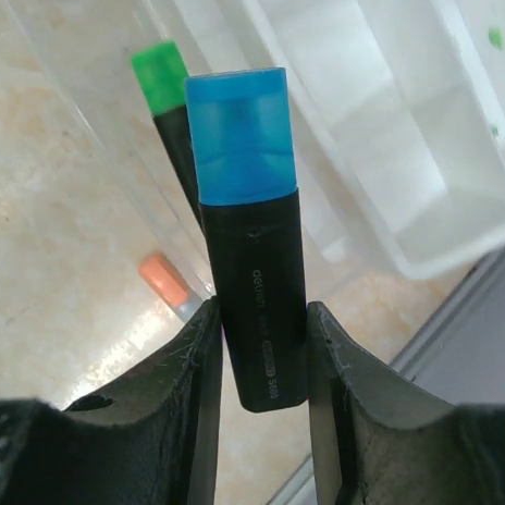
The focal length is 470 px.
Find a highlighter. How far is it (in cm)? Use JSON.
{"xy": [239, 99], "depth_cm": 11.3}
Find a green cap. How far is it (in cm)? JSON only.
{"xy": [159, 69], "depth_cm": 24.3}
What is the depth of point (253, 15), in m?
0.190
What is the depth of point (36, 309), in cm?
37.6
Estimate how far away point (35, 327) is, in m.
0.377
